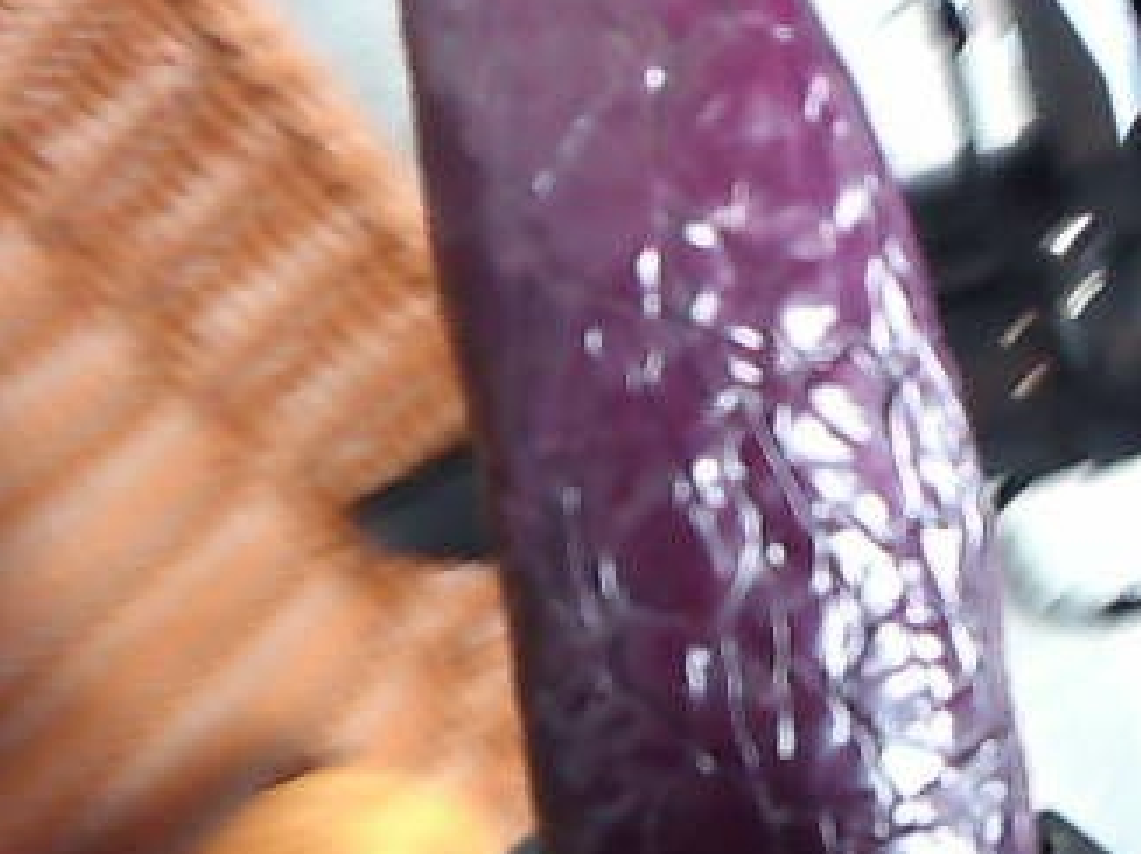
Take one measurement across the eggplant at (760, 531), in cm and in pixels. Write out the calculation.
Actual size: about 3.2 cm
Endpoints: (505, 573), (982, 495)
Size in the image = sqrt((982 - 505)^2 + (573 - 495)^2) = 483 px
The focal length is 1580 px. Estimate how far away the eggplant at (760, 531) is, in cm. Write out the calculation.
Distance from the camera = focal length * actual size / size in the image = 1580 * 3.2 / 483 = 10.5 cm
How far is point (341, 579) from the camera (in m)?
0.312
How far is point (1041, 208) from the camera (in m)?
0.263
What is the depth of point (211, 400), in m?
0.311
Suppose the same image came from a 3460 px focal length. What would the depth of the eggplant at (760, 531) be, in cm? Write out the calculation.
Distance from the camera = focal length * actual size / size in the image = 3460 * 3.2 / 483 = 22.9 cm
